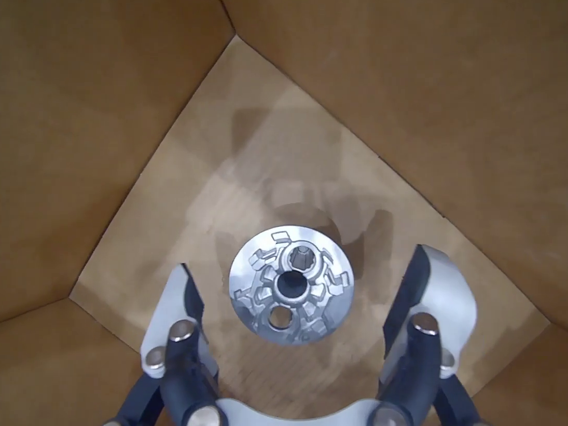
Checking: how far is the metal disc at [292, 291] from my camera right now (cm)? Format: JSON
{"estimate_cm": 12.0}
Before I pick it up, is the metal disc at [292, 291] wider than 2.4 cm? Format: JSON
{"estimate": true}
